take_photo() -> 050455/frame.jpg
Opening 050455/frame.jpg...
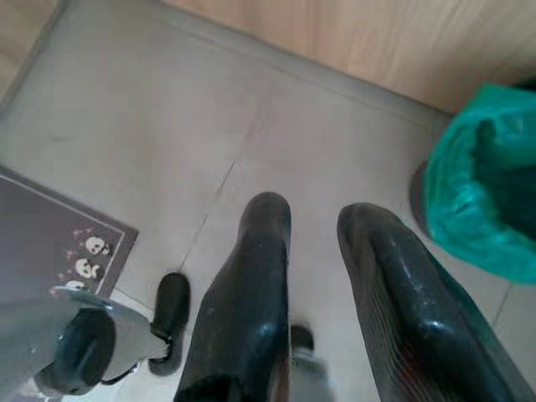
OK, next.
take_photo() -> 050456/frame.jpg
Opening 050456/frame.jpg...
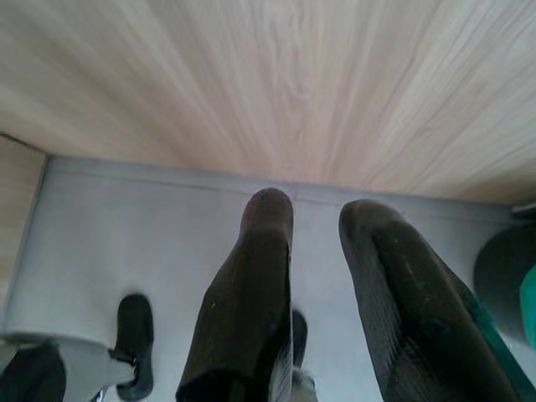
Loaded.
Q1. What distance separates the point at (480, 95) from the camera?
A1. About 27.5 cm.

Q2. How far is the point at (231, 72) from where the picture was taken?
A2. It's roughly 29.9 cm from the lens.

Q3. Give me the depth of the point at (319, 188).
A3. Approximately 67.5 cm.

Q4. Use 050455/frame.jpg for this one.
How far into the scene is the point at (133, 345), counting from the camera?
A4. Looks like 43.7 cm.

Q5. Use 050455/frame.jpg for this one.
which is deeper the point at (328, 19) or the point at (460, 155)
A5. That's the point at (328, 19).

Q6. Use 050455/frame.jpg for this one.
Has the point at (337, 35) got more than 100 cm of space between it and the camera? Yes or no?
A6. No.

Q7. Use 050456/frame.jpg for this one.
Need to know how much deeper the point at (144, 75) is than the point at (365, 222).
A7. The gap is 24.3 cm.

